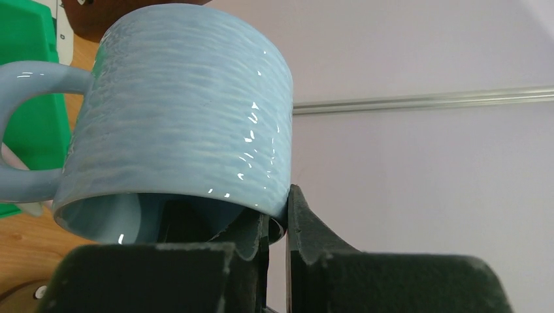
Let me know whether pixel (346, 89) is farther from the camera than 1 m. nope
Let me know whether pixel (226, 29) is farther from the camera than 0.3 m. nope
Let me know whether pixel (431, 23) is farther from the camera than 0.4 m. yep
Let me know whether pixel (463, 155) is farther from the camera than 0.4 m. yep
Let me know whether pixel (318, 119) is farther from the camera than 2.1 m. nope
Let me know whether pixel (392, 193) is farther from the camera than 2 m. nope
